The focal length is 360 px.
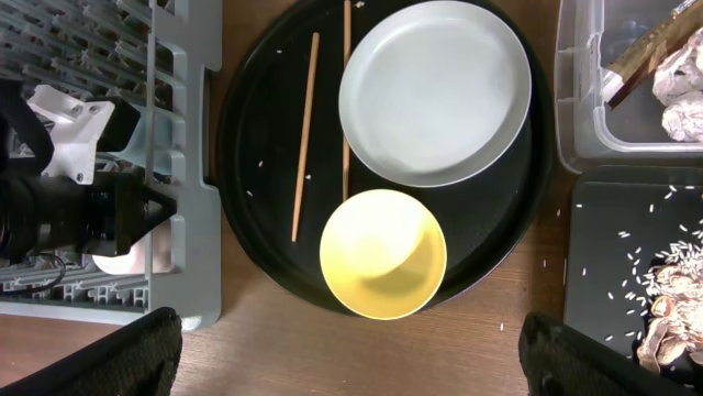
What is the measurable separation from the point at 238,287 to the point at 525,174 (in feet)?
1.135

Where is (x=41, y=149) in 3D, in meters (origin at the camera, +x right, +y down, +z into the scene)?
(-0.227, -0.035, 0.261)

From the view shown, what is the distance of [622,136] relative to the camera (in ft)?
1.021

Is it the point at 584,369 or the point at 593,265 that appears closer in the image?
the point at 584,369

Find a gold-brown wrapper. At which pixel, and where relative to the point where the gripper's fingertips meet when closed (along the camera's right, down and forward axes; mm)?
(643, 55), offset (246, -153, 200)

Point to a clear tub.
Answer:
(582, 122)

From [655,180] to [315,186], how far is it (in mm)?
320

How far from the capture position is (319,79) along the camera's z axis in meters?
0.416

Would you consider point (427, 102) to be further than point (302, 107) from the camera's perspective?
No

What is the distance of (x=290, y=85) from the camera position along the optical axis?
0.428 m

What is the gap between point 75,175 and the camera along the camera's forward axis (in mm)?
278

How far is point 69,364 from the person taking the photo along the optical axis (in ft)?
0.207

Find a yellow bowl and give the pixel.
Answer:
(383, 253)

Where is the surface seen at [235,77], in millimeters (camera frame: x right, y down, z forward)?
(-139, -147, 438)

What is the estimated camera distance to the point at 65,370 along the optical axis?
6.2 centimetres

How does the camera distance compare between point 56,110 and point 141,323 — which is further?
point 56,110

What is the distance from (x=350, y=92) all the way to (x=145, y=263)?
278mm

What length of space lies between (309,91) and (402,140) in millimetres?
127

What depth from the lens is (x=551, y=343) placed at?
0.080 meters

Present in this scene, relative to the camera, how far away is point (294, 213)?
0.411 meters

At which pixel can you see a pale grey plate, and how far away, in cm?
(434, 92), 37.0 cm
